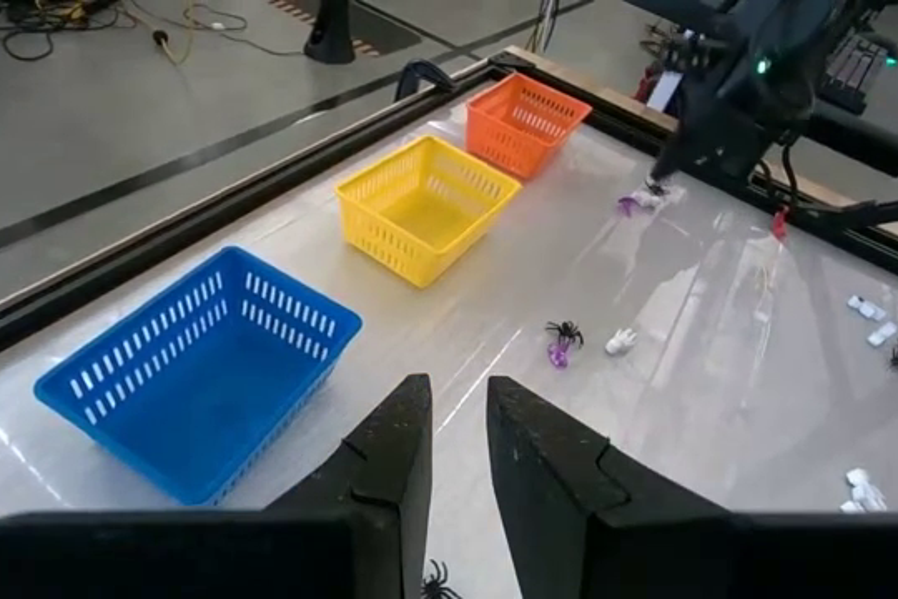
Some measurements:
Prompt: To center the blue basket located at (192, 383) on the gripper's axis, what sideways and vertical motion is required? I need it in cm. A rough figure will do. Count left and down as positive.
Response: [+16, +12]

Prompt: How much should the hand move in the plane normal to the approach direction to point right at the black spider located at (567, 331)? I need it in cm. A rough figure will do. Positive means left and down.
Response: [-12, +12]

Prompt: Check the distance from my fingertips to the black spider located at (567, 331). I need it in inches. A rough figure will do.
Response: 15

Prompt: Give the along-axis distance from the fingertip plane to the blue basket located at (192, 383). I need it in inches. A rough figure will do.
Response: 9

